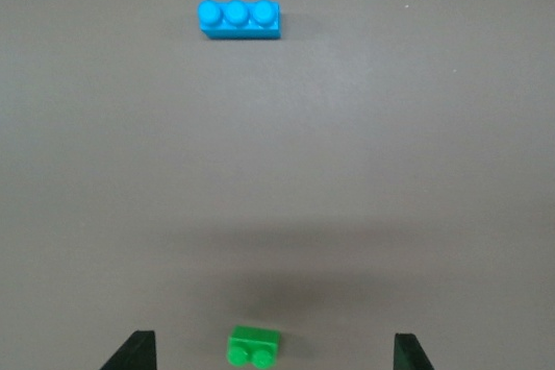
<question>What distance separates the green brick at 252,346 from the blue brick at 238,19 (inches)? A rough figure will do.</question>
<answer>16in</answer>
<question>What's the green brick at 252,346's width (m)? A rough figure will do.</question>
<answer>0.05m or so.</answer>
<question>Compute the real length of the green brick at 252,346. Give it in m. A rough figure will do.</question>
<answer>About 0.07m.</answer>
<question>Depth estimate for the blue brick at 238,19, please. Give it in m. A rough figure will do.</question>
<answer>0.47m.</answer>
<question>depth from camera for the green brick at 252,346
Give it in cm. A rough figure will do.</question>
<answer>It's 53cm away.</answer>
